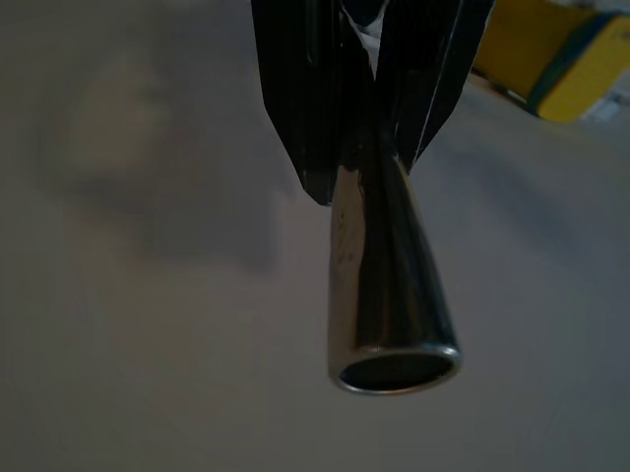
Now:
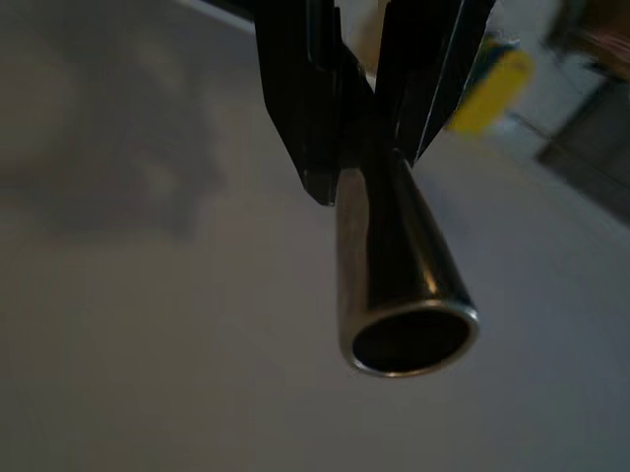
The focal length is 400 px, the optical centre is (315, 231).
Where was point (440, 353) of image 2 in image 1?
on the gripper
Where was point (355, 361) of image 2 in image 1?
on the gripper
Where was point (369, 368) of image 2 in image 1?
on the gripper
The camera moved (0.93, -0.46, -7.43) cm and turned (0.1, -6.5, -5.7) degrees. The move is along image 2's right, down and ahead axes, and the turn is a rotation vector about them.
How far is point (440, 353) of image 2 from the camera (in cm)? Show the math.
Same point in image 1: it moves with the camera, so can't triangulate
Estimated depth ≈ 6.9 cm
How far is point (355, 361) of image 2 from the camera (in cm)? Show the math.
Same point in image 1: it moves with the camera, so can't triangulate
Estimated depth ≈ 6.7 cm
